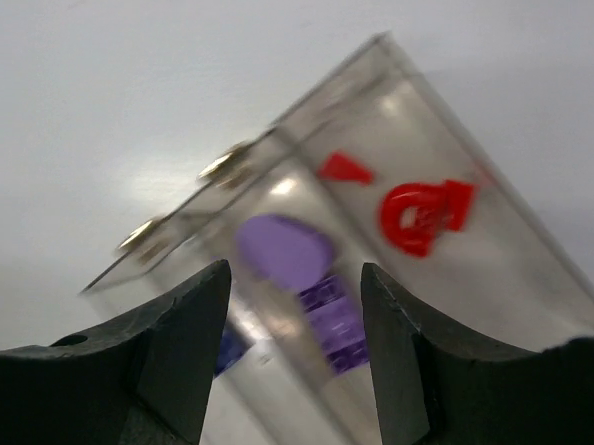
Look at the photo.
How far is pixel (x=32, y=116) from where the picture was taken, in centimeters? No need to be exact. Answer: 32 cm
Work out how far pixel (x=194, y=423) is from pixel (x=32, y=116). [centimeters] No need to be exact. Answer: 32 cm
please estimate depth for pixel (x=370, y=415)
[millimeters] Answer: 284 mm
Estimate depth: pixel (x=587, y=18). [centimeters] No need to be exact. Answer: 25 cm
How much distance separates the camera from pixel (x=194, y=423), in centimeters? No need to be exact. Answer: 11 cm
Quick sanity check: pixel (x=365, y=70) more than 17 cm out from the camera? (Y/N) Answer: Y
